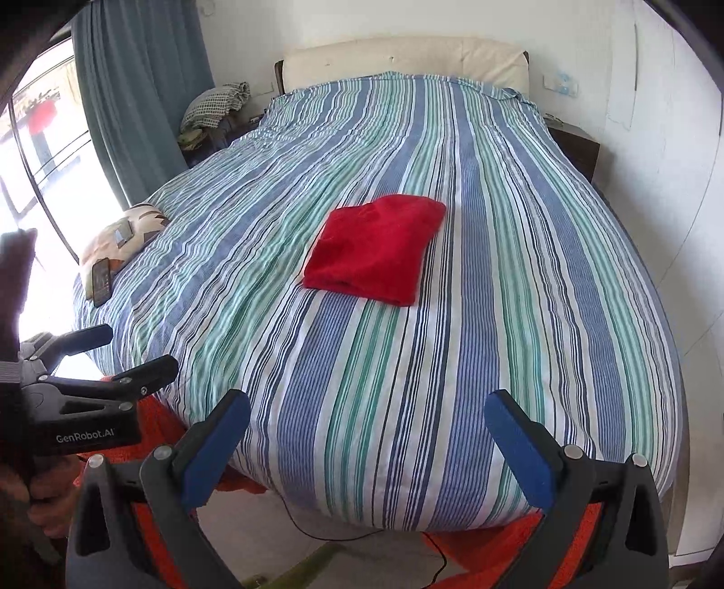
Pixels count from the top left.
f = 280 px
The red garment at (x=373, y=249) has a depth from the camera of 42.1 cm.
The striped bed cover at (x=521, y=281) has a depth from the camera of 39.2 cm.
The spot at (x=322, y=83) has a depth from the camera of 136.0 cm.
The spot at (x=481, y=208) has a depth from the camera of 51.5 cm.
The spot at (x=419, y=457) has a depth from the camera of 27.0 cm.
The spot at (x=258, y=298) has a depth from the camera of 44.3 cm.
